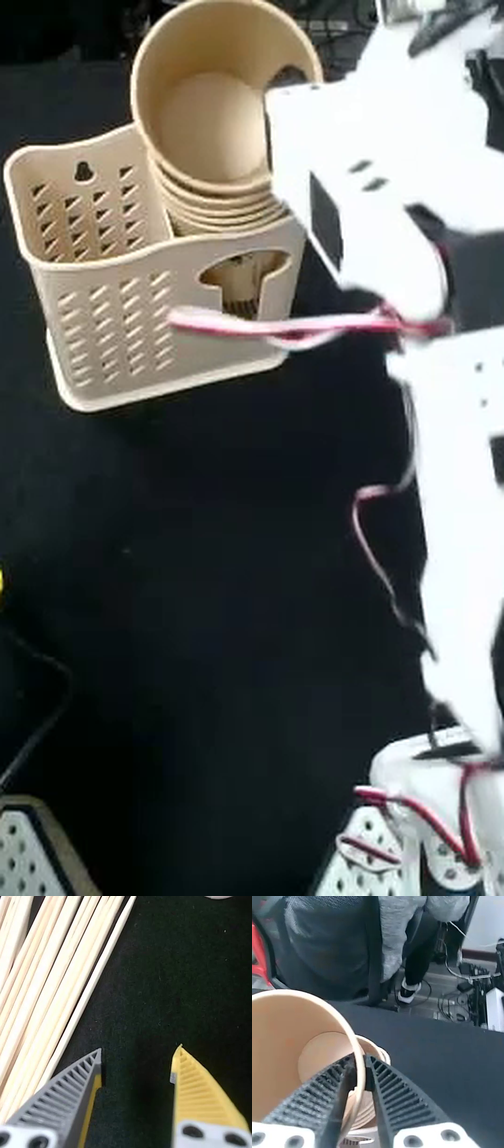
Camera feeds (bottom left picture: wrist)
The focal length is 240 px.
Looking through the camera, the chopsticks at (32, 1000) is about 169 mm away.
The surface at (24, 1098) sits 156 mm from the camera.
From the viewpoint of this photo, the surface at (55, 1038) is 160 mm away.
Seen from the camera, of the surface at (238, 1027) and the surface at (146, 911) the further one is the surface at (146, 911).
